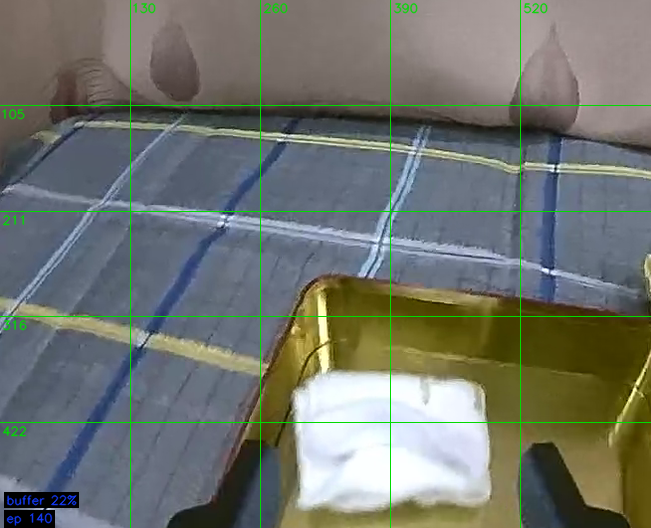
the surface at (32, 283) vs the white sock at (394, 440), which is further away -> the surface at (32, 283)
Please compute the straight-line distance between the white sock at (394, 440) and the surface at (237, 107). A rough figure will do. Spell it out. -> thirty-four centimetres
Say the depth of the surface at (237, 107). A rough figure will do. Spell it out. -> forty-nine centimetres
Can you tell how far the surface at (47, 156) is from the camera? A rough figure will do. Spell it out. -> fifty centimetres
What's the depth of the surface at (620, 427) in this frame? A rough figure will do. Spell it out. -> twenty-six centimetres
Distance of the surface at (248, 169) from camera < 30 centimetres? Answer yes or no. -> no
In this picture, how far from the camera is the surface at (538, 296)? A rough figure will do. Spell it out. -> thirty-three centimetres
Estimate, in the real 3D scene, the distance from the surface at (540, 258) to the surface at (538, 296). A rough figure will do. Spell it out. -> three centimetres
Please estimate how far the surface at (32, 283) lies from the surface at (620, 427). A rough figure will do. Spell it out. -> thirty-six centimetres
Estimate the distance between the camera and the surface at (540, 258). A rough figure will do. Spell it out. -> thirty-six centimetres
